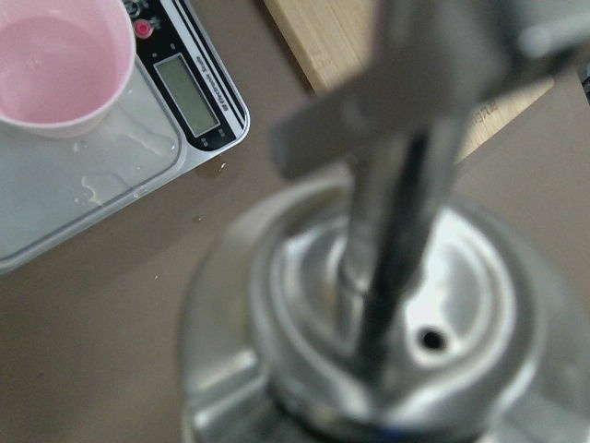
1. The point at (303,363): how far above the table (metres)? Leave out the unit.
0.232
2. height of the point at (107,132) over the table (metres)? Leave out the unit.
0.039
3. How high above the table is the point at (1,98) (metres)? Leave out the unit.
0.046
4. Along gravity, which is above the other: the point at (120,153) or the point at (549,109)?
point at (120,153)
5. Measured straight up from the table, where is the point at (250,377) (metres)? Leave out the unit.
0.224
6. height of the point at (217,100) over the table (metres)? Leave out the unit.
0.021
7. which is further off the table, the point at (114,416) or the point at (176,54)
point at (176,54)
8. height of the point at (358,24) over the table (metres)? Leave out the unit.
0.016
